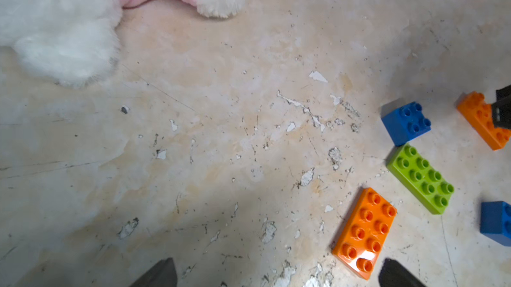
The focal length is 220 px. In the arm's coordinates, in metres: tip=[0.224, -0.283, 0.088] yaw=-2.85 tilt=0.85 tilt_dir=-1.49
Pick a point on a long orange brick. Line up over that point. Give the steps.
Long orange brick: pixel (364, 233)
Spot straight below the gripper: (258, 255)
Offset right in the picture ≈ 0.085 m
Offset up in the picture ≈ 0.014 m
Picture right, in the arm's axes = (cos(yaw), sin(yaw)) = (cos(-2.85), sin(-2.85)) = (-0.958, -0.287)
Picture up, in the arm's axes = (-sin(yaw), cos(yaw)) = (0.287, -0.958)
Move = offset right × picture right + offset up × picture up = 0.085 × (-0.958, -0.287) + 0.014 × (0.287, -0.958) = (-0.077, -0.038) m
Goal = tip + move = (0.224, -0.283) + (-0.077, -0.038) = (0.147, -0.321) m
Length of the move = √((-0.077)² + (-0.038)²) = 0.086 m
Already lined up (within 0.02 m)? 0.086 ≥ 0.02, so no
